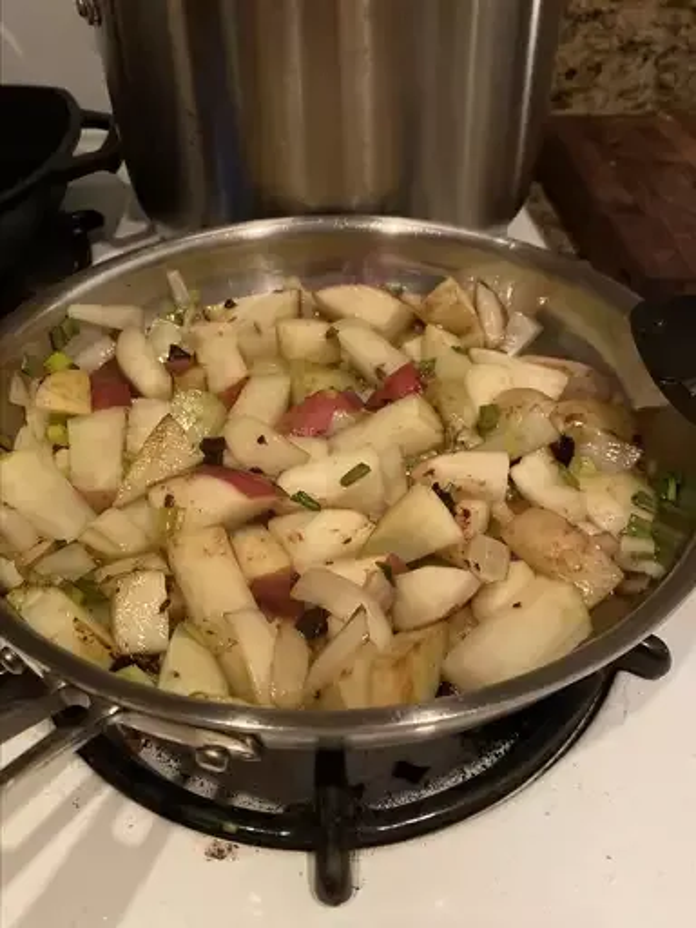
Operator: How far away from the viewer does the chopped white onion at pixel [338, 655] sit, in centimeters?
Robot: 63.0
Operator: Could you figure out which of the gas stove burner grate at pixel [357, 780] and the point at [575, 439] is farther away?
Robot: point at [575, 439]
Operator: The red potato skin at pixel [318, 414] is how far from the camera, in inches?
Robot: 29.7
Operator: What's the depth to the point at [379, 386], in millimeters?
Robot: 780
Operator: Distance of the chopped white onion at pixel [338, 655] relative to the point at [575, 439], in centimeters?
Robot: 18.1
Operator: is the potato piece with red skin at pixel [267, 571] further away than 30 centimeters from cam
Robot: yes
